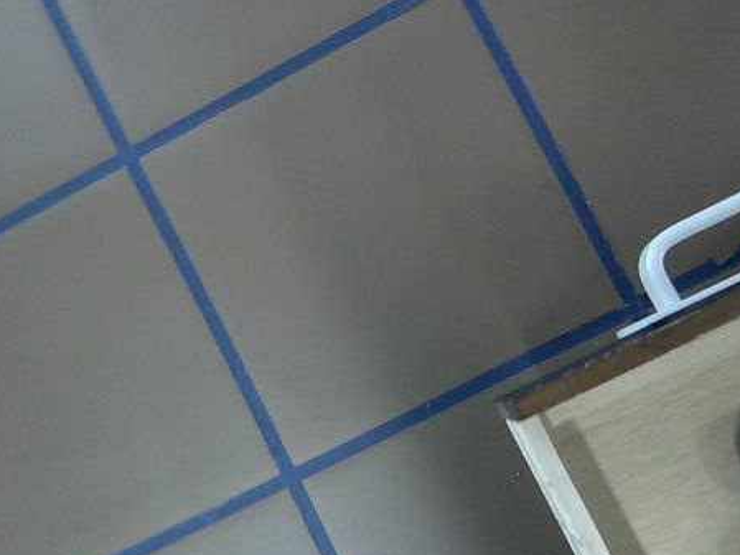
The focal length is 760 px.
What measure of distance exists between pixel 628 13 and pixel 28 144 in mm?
398

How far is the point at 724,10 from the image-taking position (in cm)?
48.9

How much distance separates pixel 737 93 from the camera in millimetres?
486

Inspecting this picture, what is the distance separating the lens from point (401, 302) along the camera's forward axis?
0.488m

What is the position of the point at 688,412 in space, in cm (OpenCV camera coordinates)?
(14.7, 6.3, 36.1)

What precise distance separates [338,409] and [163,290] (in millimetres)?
139

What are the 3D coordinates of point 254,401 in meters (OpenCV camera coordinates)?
(-0.075, 0.080, 0.488)

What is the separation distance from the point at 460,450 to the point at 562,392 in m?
0.193

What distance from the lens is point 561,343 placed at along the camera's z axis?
481 mm

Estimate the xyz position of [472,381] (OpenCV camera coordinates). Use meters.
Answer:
(0.064, 0.065, 0.483)

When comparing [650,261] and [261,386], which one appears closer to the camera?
[650,261]

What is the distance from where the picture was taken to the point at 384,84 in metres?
0.497

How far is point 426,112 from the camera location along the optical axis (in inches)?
19.48

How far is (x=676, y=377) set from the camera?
364 millimetres

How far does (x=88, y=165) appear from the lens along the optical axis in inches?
19.83

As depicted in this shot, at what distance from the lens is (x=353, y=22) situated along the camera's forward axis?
0.501m

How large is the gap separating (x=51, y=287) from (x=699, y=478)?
1.316 feet

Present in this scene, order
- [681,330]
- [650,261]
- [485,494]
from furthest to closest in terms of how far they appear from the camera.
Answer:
[485,494], [650,261], [681,330]

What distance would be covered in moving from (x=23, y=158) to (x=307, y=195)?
0.644ft

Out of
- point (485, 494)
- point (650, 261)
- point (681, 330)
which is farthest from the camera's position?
point (485, 494)

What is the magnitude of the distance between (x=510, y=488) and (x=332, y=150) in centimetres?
24.2

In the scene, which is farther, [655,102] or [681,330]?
[655,102]

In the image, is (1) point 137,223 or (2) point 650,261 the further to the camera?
(1) point 137,223
